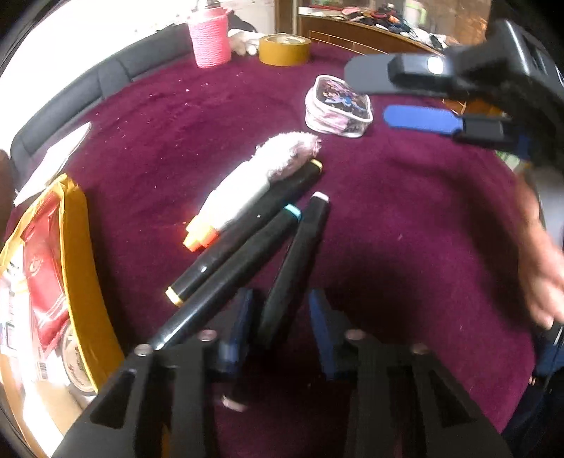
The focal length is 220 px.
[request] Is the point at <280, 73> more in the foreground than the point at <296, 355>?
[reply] no
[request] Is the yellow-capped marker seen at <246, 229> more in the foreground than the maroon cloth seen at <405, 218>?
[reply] yes
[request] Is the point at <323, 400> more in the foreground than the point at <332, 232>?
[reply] yes
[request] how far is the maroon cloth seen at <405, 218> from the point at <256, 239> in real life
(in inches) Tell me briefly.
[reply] Estimated: 4.8 inches.
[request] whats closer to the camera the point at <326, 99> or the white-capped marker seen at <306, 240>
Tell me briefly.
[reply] Closer: the white-capped marker seen at <306, 240>
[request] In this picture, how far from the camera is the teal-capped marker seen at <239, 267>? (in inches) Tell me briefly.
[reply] The teal-capped marker seen at <239, 267> sits about 4.9 inches away.
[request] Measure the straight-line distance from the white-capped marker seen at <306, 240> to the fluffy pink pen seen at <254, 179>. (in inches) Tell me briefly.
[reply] Roughly 2.0 inches in a straight line.
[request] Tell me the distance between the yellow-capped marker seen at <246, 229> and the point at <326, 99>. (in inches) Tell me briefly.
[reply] Looks like 6.5 inches.
